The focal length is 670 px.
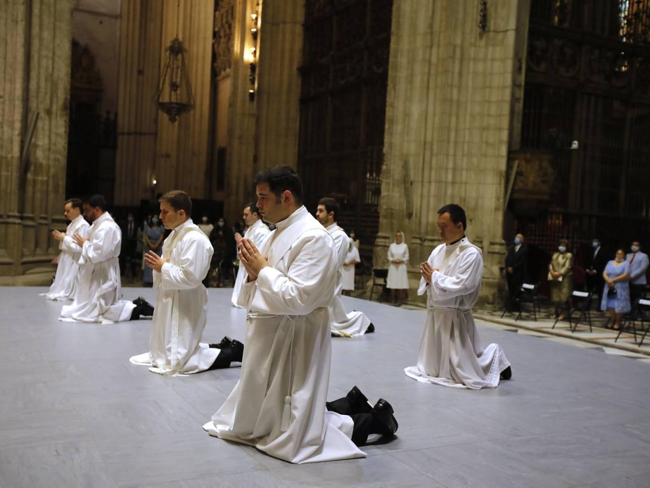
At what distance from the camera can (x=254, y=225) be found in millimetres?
11304

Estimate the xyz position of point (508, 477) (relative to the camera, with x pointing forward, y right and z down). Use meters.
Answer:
(4.03, 1.10, 1.40)

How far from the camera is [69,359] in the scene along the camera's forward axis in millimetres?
6525

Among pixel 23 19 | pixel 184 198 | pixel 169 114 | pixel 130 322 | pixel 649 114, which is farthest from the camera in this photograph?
pixel 169 114

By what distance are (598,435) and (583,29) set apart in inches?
520

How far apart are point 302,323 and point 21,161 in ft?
37.1

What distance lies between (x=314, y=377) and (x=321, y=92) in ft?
56.0

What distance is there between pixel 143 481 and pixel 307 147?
18.1 meters

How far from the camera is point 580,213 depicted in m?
15.9

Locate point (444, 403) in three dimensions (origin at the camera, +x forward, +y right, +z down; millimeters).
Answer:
(5727, 1019, 1357)

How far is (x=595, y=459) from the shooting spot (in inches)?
176

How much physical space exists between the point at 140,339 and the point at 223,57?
18.8 metres

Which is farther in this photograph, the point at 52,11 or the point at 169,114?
the point at 169,114

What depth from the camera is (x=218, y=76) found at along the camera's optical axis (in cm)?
2514

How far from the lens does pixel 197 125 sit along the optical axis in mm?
24965

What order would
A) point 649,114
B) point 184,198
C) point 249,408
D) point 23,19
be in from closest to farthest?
1. point 249,408
2. point 184,198
3. point 23,19
4. point 649,114

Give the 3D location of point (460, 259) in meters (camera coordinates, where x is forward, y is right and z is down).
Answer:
(6.43, 1.30, 0.15)

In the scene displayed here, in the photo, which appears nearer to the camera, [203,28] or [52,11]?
[52,11]

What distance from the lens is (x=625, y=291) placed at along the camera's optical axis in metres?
11.8

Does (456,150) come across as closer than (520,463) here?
No

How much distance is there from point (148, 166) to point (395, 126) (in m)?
13.9

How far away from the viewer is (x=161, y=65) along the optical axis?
26213mm

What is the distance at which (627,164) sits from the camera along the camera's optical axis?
54.8 ft
